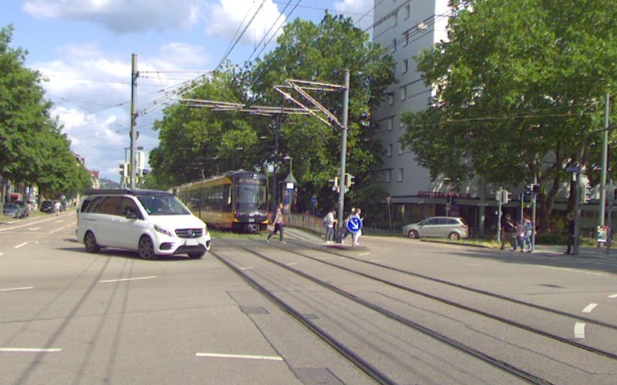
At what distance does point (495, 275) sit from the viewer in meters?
17.5

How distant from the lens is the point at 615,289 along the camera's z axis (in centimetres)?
1553

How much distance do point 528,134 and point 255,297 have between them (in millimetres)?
42164

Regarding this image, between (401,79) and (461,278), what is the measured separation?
59283 mm

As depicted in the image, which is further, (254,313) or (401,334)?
(254,313)

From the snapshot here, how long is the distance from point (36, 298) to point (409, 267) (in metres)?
11.0

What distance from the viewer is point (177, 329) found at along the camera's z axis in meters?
8.18

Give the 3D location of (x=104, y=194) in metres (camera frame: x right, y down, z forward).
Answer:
(-6.24, 0.07, 20.88)

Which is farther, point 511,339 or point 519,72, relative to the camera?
point 519,72

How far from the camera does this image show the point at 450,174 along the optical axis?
6064 cm

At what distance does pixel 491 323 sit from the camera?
9598 mm

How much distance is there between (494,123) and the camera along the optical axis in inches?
1932

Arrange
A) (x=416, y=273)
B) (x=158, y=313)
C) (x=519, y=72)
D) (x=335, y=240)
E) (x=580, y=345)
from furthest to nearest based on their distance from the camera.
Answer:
(x=519, y=72) > (x=335, y=240) > (x=416, y=273) > (x=158, y=313) > (x=580, y=345)

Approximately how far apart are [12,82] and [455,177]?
35319 mm

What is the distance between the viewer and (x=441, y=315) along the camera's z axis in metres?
10.1

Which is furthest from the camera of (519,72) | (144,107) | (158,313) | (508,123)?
(508,123)

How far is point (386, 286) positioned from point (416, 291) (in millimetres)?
672

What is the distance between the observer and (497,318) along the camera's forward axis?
10.1 meters

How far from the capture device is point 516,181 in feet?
190

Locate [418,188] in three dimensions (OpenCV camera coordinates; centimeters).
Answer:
(1067, -26, 7039)

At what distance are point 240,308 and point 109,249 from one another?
14207 millimetres

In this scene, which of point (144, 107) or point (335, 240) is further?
point (335, 240)

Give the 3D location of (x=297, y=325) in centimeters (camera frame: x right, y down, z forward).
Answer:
(-15, 164, 888)
